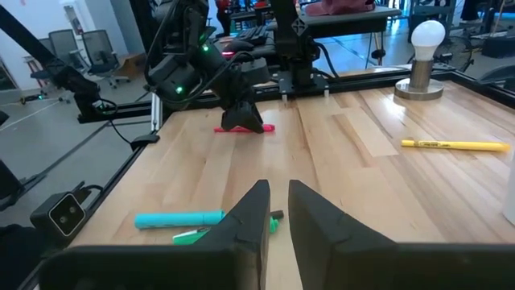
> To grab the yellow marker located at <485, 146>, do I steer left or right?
Right.
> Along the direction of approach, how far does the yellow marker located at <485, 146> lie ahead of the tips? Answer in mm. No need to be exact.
261 millimeters.
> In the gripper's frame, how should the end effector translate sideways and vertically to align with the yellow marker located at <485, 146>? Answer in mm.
Right by 327 millimeters / down by 77 millimeters.
